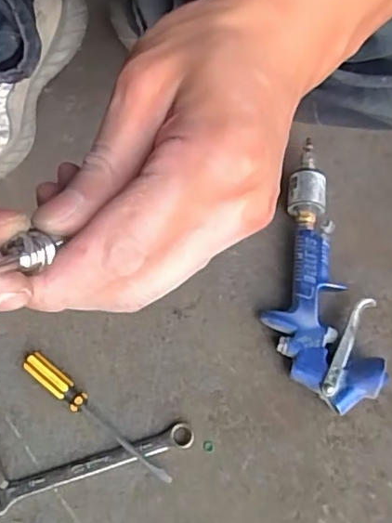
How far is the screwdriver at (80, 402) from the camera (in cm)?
50.9
